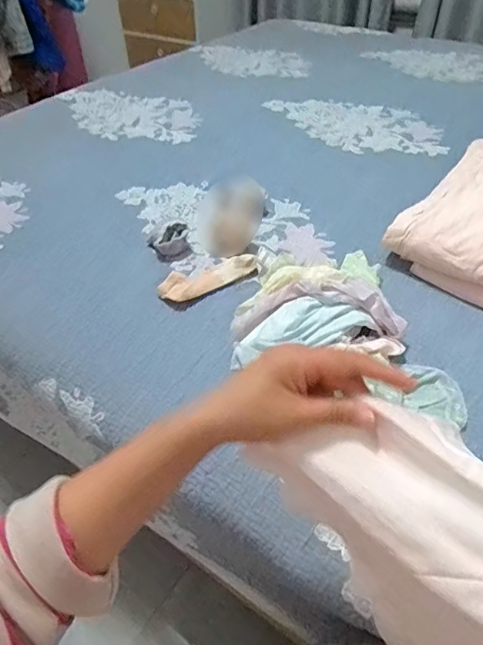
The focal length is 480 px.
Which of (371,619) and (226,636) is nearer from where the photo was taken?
(371,619)

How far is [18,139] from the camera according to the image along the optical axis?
0.725 m

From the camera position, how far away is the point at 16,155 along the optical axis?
2.431 feet

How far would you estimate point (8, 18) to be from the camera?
2.599 ft

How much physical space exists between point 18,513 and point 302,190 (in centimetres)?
68.7

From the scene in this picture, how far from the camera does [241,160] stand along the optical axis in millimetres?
890

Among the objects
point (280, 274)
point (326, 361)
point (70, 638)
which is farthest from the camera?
point (70, 638)

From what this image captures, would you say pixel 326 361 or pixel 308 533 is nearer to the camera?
pixel 326 361

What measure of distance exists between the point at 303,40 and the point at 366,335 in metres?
0.982

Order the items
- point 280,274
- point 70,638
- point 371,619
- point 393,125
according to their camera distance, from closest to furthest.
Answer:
point 371,619 → point 280,274 → point 70,638 → point 393,125

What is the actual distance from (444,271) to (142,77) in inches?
28.89

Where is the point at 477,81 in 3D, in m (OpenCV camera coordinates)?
(0.559, -0.572, 1.127)

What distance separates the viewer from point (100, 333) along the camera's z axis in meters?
0.614

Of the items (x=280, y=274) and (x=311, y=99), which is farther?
(x=311, y=99)

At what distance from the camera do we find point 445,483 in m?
0.288

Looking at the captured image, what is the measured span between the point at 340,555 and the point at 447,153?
78.7 cm

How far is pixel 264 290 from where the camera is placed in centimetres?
62.1

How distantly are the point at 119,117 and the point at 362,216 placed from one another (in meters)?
0.494

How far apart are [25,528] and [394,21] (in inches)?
72.68

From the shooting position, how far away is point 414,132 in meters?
0.982

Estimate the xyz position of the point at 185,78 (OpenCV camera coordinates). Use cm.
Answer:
(-12.2, -52.8, 103.1)

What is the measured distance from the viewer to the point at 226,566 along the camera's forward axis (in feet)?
1.990

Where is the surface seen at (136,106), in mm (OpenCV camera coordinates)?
(-205, -422, 931)
